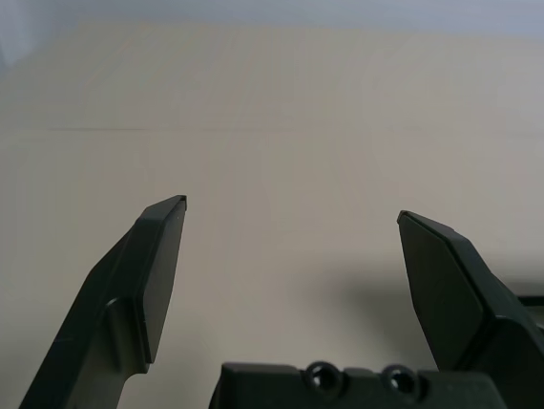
Q: Tell me the distance between the surface at (33,17) and the surface at (24,3).
A: Somewhere around 2.3 centimetres.
Q: How much farther off is the surface at (33,17) than the surface at (350,200)?
A: My estimate is 30.4 centimetres.
Q: How far away from the viewer does the surface at (24,3) sit?
A: Maybe 60.0 centimetres.
Q: Given the surface at (259,203) and the surface at (56,26), return the one closer to the camera.
A: The surface at (259,203) is closest.
Q: From where the camera sits, does the surface at (344,197) lie nearer than the surface at (219,253)?
A: No
Q: Find the distance between the surface at (350,200) and the surface at (259,203).
A: My estimate is 7.5 centimetres.
